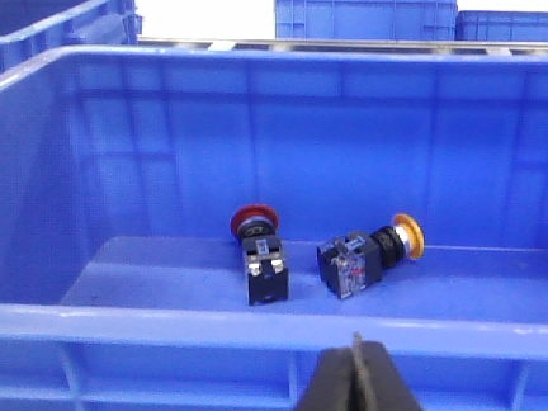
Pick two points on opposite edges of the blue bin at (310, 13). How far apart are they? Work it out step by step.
Real size ≈ 41.9 cm
Opposite edges: (275, 12), (455, 15)
Size in pixels = √((455 - 275)² + (15 - 12)²) = 180 px
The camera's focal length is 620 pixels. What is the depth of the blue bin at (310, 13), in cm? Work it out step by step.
Distance = focal length · real size / size in pixels = 620 · 41.9 / 180 = 144.3 cm
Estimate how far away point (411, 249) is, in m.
0.489
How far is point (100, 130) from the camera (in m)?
0.487
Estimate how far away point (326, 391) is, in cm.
9.4
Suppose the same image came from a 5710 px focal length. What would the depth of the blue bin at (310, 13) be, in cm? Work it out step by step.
Distance = focal length · real size / size in pixels = 5710 · 41.9 / 180 = 1329.2 cm
